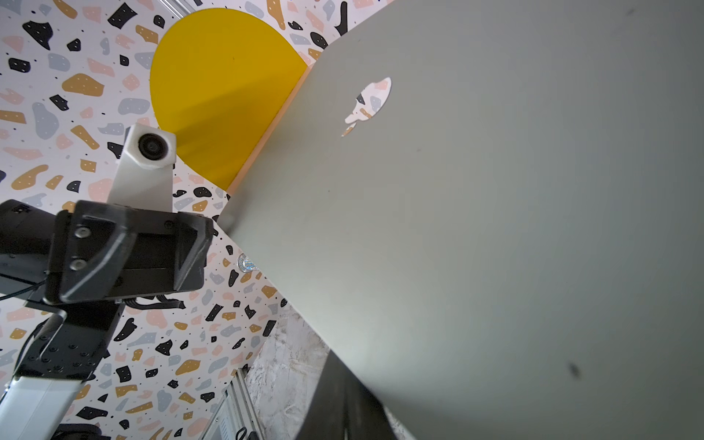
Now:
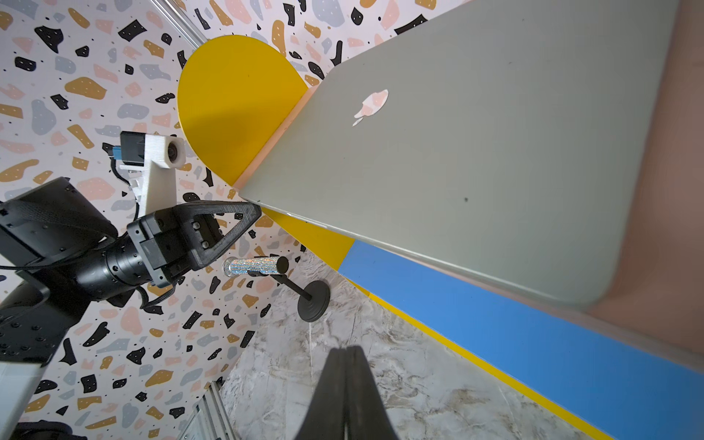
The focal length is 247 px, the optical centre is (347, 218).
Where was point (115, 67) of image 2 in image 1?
[110, 59]
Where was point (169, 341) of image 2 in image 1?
[194, 333]
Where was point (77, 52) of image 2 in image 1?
[69, 46]
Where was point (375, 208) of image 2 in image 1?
[370, 284]
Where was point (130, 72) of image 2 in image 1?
[125, 63]
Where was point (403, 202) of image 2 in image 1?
[415, 288]
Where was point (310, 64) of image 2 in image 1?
[313, 35]
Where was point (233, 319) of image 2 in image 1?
[253, 310]
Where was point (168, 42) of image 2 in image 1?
[161, 25]
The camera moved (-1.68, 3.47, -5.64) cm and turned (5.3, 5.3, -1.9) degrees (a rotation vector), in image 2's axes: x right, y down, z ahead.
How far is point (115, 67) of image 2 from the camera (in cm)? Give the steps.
In image 1: (110, 59)
Lens distortion: small, but non-square pixels can throw off triangulation
Depth ≈ 56.5 cm
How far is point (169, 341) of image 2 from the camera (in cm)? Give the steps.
In image 1: (194, 333)
Lens distortion: small, but non-square pixels can throw off triangulation
Depth ≈ 70.7 cm
